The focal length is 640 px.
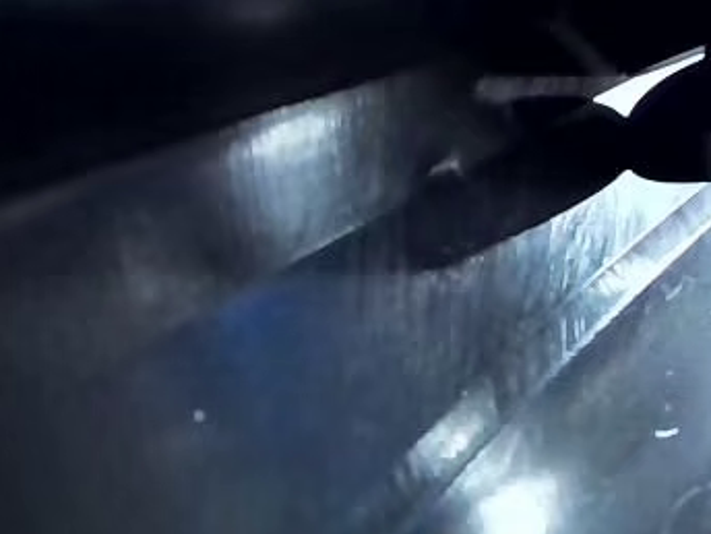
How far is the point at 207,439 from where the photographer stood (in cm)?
8.0

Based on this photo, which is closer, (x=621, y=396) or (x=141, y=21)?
(x=141, y=21)

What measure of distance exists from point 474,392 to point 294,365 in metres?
0.029

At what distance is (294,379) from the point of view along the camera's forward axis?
0.282 feet

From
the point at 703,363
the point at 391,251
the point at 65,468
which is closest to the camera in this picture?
the point at 65,468

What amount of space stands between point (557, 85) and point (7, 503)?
0.303 ft

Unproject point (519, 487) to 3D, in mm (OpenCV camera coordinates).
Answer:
(25, 34, 98)

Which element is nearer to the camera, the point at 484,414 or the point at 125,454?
the point at 125,454

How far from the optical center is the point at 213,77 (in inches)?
3.30

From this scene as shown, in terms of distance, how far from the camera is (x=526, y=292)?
10.4cm

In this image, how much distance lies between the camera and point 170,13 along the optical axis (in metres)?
0.079

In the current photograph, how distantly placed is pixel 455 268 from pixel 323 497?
0.039m

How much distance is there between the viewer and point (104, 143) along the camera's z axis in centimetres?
8.0

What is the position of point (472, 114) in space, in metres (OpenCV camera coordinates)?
(0.019, -0.024, 0.103)

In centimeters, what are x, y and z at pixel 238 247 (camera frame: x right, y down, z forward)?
(-1.5, -0.3, 8.6)

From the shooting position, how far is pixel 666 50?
0.088 m

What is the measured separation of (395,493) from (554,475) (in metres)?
0.028

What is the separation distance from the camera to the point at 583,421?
10.5 cm

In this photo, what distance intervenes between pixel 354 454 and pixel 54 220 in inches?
1.89

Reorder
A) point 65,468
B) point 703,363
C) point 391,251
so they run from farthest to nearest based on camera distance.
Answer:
point 703,363
point 391,251
point 65,468

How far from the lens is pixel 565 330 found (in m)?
0.107

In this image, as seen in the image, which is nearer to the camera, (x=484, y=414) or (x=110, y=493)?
(x=110, y=493)

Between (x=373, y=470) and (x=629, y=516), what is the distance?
0.047 meters
